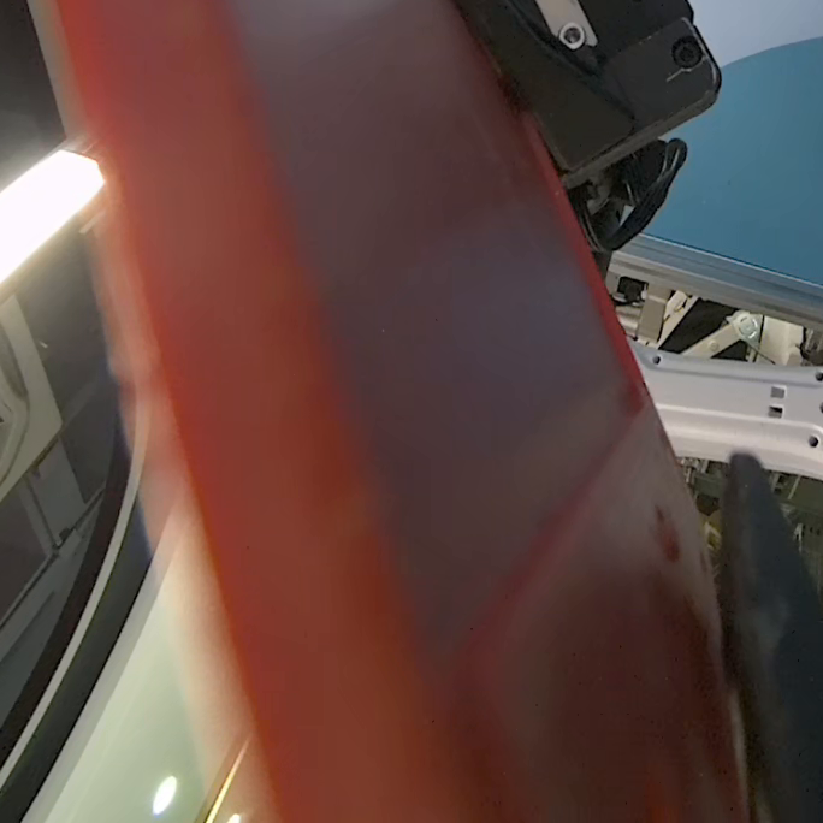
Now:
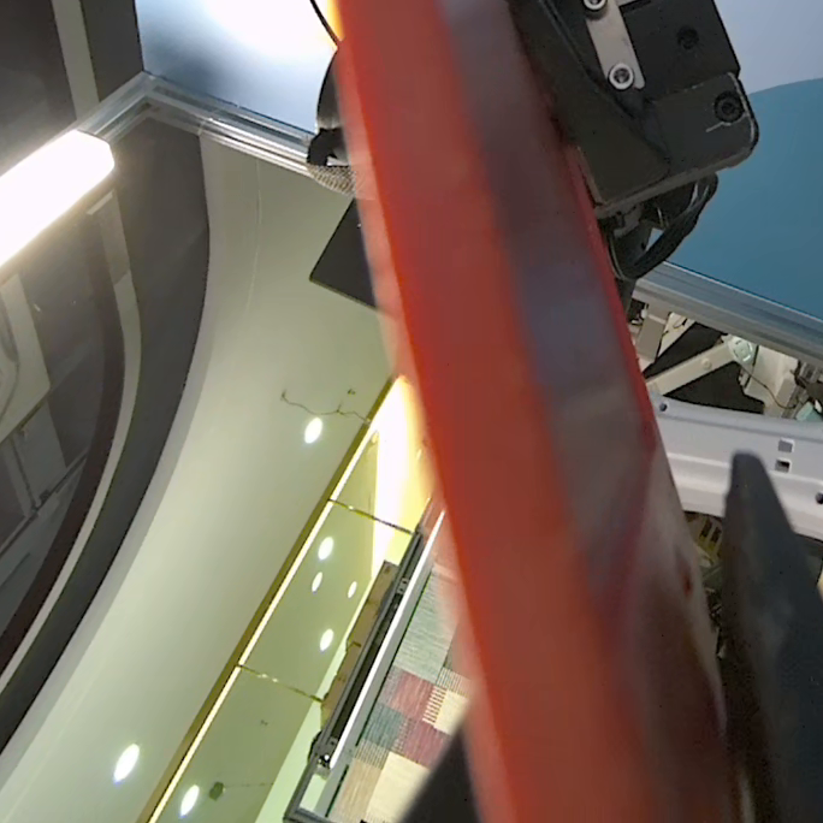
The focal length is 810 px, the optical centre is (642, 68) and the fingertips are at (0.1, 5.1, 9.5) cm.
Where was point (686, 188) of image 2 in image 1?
[655, 150]
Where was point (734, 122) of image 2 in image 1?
[694, 67]
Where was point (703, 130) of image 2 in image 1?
[663, 80]
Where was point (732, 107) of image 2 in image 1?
[690, 53]
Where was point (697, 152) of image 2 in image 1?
[659, 103]
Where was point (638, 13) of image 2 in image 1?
out of view
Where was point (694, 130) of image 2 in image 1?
[654, 81]
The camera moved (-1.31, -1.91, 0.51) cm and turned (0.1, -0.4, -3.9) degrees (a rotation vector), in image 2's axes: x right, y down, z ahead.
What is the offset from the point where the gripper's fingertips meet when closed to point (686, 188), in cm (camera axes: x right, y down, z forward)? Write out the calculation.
In image 1: (655, 150)
Lens distortion: small, but non-square pixels can throw off triangulation
Depth by eye ≈ 25.4 cm
Right of the camera ≈ 1.4 cm
Down from the camera ≈ 3.5 cm
Offset = (right, down, depth) - fingertips = (1.4, 3.5, 25.4) - (0.1, 5.1, 9.5) = (1.3, -1.6, 15.9) cm
Would closing now pinch that exact spot? no
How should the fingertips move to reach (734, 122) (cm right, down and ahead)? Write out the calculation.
In image 1: (694, 67)
Lens distortion: small, but non-square pixels can throw off triangulation
Depth by eye ≈ 19.4 cm
Right of the camera = (x - centre x) × depth / focal length = (734 - 642) × 19.4 / 810 = 2.2 cm
Down from the camera = (y - centre y) × depth / focal length = (122 - 68) × 19.4 / 810 = 1.3 cm
Offset = (right, down, depth) - fingertips = (2.2, 1.3, 19.4) - (0.1, 5.1, 9.5) = (2.1, -3.8, 9.9) cm
Would closing now pinch that exact spot? no
